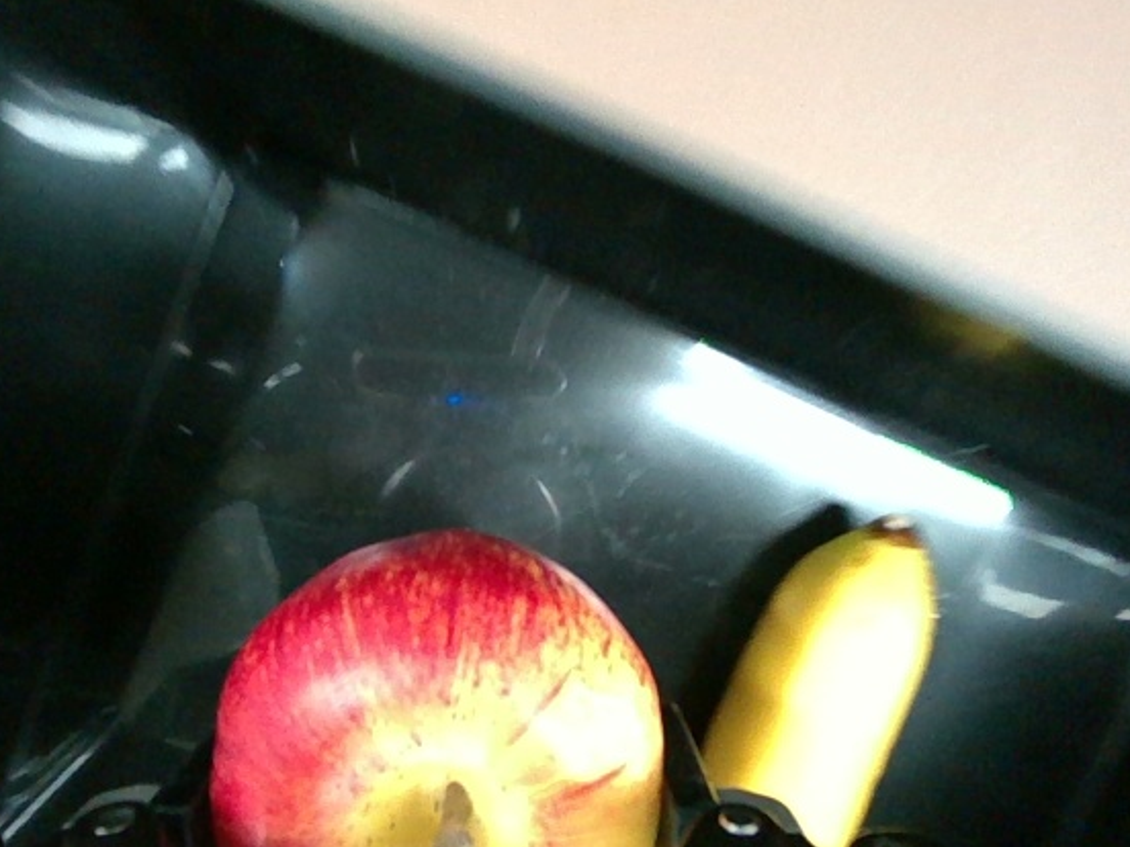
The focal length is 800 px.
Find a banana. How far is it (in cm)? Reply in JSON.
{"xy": [811, 715], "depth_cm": 19.7}
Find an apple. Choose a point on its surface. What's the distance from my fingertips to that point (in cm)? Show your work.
Where the fingertips would meet: at (452, 762), depth: about 16.4 cm
Apple: at (439, 749), depth: about 11.1 cm
Forward = object depth - fingertip depth = 11.1 - 16.4 = -5.3 cm
Right of the fingertips: about 0.2 cm
Down from the fingertips: about -2.2 cm
Distance = sqrt(forward^2 + right^2 + down^2) = sqrt((-5.3)^2 + 0.2^2 + (-2.2)^2) = 5.7 cm
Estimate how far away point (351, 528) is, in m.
0.22
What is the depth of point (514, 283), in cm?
21.7
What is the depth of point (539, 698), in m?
0.11
